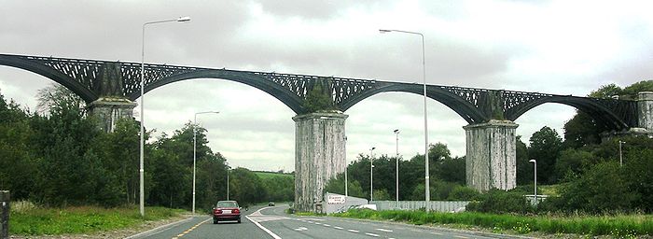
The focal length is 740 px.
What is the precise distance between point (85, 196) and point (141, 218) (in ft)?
18.0

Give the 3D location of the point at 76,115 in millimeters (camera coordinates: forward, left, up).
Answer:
(46812, 15791, 265)

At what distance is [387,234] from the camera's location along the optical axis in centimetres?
2669

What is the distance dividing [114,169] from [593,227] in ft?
132

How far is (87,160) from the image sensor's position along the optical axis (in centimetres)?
4359

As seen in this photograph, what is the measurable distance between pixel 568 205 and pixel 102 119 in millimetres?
49845

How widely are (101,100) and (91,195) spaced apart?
30470mm

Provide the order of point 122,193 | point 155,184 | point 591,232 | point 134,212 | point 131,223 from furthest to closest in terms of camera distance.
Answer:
point 155,184 > point 122,193 > point 134,212 > point 131,223 > point 591,232

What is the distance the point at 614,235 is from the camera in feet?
72.4

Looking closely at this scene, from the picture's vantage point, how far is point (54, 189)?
41156 millimetres

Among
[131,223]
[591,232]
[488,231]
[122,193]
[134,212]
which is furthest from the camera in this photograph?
[122,193]

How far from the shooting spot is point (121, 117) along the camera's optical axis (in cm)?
7450

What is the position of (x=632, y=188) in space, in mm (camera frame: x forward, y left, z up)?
(37500, -15476, -3463)

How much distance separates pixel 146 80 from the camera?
78312 mm

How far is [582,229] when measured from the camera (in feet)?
78.2

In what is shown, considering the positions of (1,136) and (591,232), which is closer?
(591,232)

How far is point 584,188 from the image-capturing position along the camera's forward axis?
39094 millimetres

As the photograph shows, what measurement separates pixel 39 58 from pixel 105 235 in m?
50.9

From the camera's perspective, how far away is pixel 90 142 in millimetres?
46875

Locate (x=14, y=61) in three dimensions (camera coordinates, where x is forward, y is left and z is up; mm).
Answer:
(70875, 29784, 5565)

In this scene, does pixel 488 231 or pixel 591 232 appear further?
pixel 488 231

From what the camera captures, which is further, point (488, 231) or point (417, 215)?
point (417, 215)

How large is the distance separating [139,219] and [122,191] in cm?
1563
